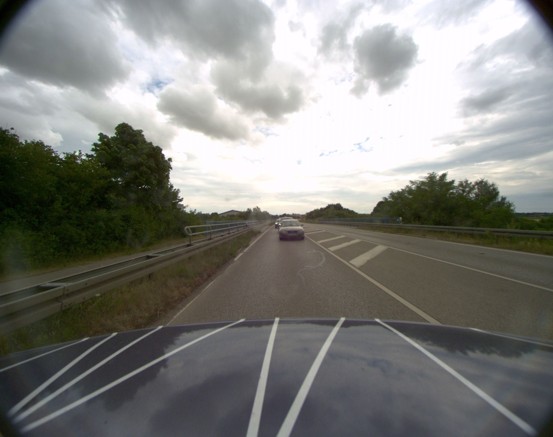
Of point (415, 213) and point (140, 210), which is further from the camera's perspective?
point (415, 213)

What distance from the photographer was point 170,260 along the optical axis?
15.1ft

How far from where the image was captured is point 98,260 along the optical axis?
8013mm

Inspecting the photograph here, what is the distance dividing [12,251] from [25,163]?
10.4 ft

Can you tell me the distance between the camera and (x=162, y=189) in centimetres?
1302

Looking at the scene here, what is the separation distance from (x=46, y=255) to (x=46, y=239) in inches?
23.7

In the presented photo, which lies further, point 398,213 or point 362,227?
point 362,227

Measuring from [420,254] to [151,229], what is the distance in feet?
44.2

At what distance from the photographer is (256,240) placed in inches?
595

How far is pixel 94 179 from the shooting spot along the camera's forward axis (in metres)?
9.06

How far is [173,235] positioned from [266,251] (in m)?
7.31

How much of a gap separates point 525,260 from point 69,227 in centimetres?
1689

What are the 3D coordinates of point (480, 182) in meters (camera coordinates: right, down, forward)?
(17.03, -3.17, 16.28)

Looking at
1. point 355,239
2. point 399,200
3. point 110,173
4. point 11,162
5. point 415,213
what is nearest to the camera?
point 11,162

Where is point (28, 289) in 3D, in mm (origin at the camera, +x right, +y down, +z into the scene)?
(-6621, 1815, 5166)

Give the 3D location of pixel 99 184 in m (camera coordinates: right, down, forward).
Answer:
(-8.49, -1.73, 9.24)

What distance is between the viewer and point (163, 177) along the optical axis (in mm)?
12163

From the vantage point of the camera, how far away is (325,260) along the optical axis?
7.39 metres

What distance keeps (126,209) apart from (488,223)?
23.8m

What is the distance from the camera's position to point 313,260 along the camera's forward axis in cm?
754

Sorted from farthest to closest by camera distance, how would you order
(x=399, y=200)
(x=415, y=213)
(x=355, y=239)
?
(x=399, y=200) → (x=415, y=213) → (x=355, y=239)

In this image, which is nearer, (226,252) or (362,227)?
(226,252)

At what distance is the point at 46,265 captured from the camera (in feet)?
23.1
